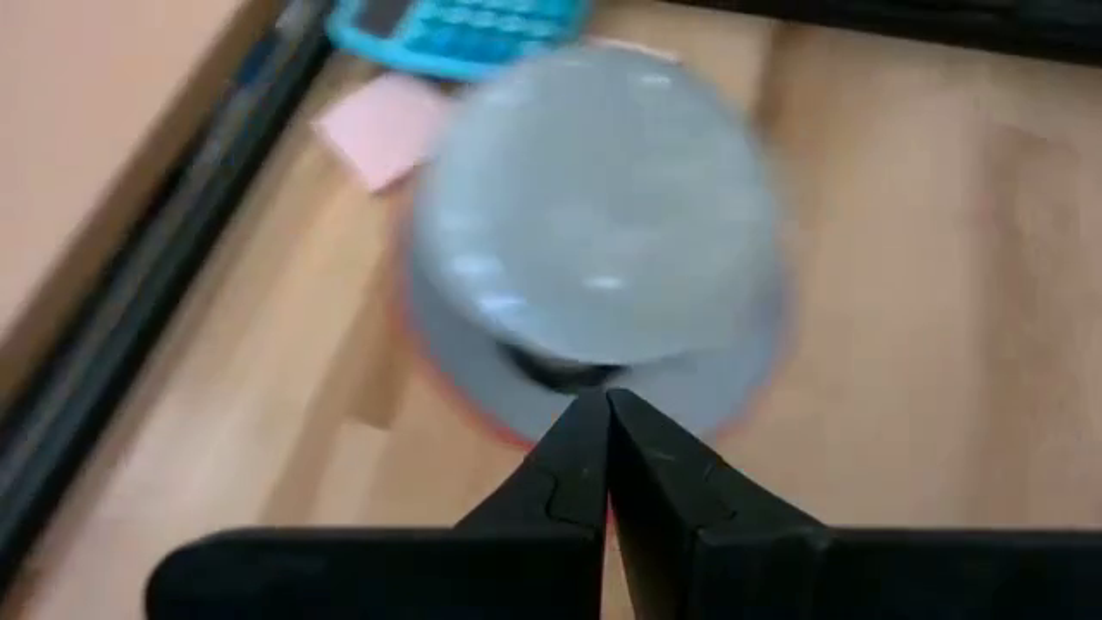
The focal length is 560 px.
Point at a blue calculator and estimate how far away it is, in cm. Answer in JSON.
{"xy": [450, 40], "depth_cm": 35.0}
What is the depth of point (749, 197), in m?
0.13
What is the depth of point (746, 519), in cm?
5.9
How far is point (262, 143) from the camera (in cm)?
35.5
